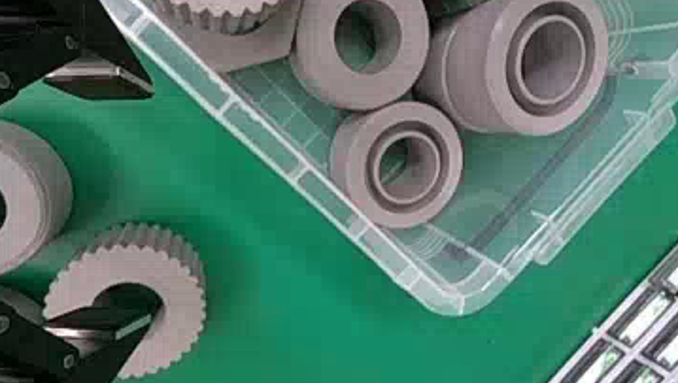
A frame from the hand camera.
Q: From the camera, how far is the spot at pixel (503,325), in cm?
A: 45.8 centimeters
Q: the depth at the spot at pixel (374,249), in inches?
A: 9.0 inches
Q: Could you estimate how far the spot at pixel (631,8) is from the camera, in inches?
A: 11.9 inches
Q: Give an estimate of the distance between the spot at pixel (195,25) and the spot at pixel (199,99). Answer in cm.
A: 8.9 centimeters
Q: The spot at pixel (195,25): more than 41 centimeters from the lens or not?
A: no
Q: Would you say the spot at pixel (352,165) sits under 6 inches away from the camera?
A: no
